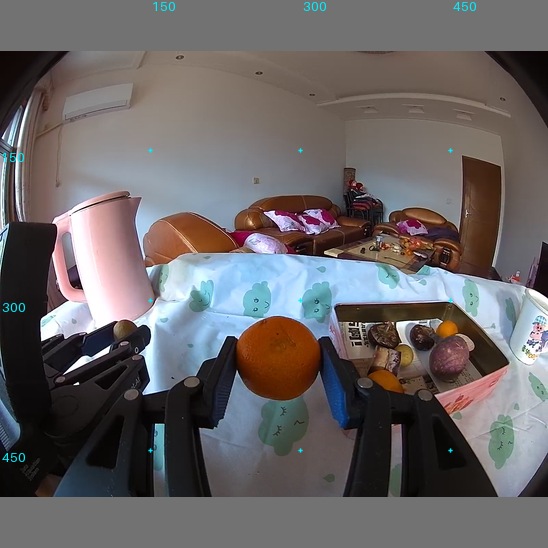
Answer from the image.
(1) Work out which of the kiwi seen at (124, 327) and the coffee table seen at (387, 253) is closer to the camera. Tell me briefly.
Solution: That would be the kiwi.
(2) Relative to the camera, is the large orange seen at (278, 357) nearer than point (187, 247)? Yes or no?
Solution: Yes.
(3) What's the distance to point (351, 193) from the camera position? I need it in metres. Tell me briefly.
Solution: The camera is 3.69m from point (351, 193).
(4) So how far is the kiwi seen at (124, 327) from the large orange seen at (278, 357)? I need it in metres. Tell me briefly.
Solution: Close to 0.15m.
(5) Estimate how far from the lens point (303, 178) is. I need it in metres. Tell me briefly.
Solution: 3.24m, roughly.
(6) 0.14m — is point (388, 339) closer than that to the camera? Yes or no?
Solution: No.
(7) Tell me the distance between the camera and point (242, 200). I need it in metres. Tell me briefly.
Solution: Close to 2.62m.
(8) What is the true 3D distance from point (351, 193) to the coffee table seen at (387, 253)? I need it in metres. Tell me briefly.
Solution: The distance is about 2.64m.
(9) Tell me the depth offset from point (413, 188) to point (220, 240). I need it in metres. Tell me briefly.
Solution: About -1.98m.
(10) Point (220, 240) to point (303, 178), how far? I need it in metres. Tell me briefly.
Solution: Close to 2.73m.
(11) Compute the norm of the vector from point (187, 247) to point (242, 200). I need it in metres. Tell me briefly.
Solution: About 1.79m, straight-line.
